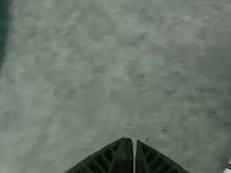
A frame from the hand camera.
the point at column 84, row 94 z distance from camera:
27.5 cm.
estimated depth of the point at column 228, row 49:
28.0 cm.
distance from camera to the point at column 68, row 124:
27.5 cm.
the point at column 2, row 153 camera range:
27.4 cm.
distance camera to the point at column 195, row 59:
27.9 cm.
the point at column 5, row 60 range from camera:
27.4 cm.
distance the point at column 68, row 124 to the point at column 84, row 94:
2.9 cm.
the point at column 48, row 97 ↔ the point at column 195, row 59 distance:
12.9 cm.
